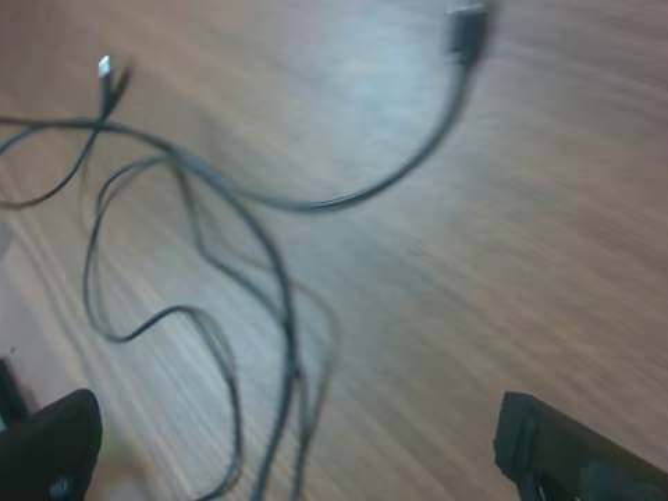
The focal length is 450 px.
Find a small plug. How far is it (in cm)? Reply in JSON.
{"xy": [464, 49], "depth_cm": 21.6}
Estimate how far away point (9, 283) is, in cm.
48.7
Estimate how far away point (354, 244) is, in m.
0.25
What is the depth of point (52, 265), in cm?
43.3
